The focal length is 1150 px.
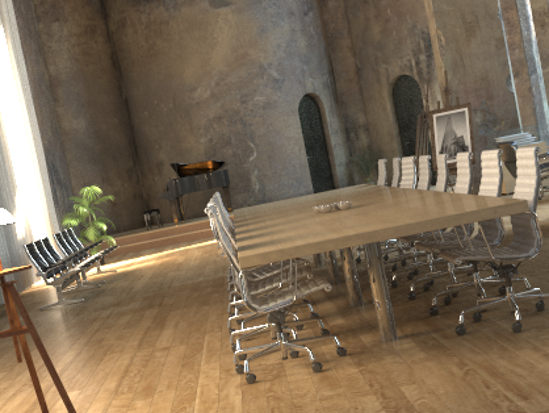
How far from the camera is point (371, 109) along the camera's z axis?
2753cm

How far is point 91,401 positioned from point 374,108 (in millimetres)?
20902

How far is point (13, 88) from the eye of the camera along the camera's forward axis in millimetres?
19945

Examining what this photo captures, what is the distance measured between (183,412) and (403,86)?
21258 millimetres

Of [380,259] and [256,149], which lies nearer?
[380,259]

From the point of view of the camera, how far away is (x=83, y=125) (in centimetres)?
2619

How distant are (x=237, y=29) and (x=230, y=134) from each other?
2.32 metres

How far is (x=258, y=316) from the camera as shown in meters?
8.49

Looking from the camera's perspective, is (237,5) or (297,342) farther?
(237,5)

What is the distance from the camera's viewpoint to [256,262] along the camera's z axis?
246 inches

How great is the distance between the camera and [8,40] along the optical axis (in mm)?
20269

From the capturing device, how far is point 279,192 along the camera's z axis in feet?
85.1

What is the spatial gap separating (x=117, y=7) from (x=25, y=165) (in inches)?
327

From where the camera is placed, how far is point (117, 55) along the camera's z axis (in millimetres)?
27275

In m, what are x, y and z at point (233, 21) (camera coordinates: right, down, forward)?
(-0.92, -4.07, 25.74)

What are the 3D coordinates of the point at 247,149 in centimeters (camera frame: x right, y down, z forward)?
(-61, -126, 2581)

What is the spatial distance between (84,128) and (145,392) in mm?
19717

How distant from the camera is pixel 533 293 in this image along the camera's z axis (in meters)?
6.90

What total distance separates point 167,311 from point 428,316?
4.06 m

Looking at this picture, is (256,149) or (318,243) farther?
(256,149)

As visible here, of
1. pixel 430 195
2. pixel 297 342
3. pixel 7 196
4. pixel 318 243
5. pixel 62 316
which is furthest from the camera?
pixel 7 196

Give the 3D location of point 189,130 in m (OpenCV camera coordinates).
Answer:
(-1.91, -1.69, 25.98)

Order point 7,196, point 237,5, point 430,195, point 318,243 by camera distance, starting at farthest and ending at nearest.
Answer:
point 237,5
point 7,196
point 430,195
point 318,243
